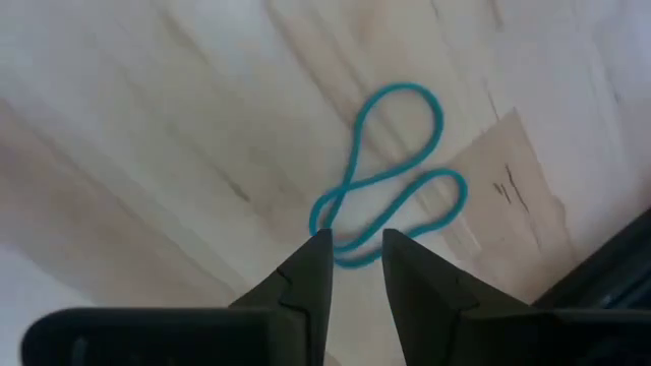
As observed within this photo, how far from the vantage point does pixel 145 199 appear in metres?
0.114

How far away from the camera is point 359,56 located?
11.8cm

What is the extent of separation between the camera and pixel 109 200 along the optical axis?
0.111 m

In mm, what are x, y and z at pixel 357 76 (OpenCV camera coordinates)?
(11, -39, 120)

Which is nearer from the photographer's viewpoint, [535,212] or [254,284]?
[254,284]

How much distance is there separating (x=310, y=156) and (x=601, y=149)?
0.477ft

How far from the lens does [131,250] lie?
118 mm

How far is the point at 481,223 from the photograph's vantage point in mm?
155

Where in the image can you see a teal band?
(387, 167)

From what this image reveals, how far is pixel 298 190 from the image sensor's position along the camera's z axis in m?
0.128

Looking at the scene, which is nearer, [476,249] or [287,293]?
[287,293]

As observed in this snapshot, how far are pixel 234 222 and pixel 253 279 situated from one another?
0.087 feet

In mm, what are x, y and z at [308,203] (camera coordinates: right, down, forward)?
(-7, 7, 130)

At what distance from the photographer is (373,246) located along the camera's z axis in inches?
5.67

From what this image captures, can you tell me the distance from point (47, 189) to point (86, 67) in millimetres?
42

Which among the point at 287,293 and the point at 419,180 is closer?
the point at 287,293

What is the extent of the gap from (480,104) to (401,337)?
0.322 feet

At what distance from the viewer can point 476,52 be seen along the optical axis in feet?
0.422
